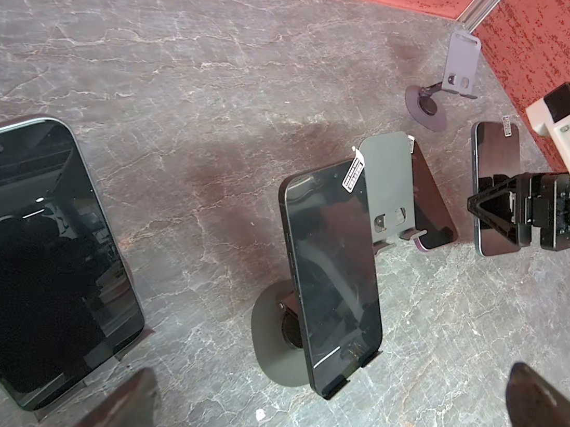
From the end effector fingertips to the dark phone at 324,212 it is 6 inches.
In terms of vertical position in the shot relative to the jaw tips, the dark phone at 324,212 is further up.
